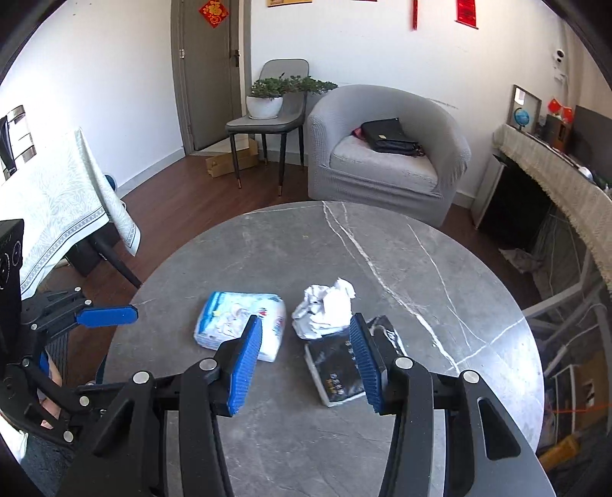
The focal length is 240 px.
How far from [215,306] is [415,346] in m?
0.186

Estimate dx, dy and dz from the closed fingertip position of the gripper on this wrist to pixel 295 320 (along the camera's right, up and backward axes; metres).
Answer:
(-0.009, -0.013, -0.052)

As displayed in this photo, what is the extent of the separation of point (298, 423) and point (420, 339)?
0.436ft

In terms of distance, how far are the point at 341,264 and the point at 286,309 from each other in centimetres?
8.4

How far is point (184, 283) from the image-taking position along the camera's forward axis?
23.5cm

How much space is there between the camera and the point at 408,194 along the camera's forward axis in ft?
2.968

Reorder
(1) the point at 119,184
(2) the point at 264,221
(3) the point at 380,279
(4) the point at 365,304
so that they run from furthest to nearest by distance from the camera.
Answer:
(1) the point at 119,184, (2) the point at 264,221, (3) the point at 380,279, (4) the point at 365,304

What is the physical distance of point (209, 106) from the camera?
192.9cm

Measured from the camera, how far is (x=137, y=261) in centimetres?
96.0

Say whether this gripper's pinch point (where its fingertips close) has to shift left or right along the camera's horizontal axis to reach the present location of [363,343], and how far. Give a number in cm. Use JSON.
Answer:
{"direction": "right", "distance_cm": 2.4}

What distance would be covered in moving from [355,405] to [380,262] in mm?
163

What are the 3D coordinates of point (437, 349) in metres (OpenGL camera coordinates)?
(0.124, -0.086, -0.184)

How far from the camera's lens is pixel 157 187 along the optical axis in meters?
1.528

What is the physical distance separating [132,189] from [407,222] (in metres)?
2.121

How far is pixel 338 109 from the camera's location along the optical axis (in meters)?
0.925

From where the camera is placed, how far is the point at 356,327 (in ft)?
0.349

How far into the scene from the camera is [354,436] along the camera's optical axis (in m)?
0.135

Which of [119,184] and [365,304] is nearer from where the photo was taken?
[365,304]

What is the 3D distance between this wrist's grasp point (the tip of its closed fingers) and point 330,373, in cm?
5.4

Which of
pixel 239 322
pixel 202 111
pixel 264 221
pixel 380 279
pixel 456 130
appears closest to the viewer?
pixel 239 322

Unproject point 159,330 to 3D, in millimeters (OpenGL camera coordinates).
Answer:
(-145, -72, -191)

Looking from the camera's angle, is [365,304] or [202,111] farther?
[202,111]

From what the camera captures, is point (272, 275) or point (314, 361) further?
point (272, 275)

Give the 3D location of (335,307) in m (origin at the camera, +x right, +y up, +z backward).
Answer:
(0.022, -0.036, -0.167)

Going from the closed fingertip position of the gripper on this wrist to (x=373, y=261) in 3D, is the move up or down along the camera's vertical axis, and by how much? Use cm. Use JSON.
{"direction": "up", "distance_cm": 3.2}

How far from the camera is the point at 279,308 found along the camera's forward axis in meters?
0.196

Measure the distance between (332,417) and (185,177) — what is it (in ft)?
6.270
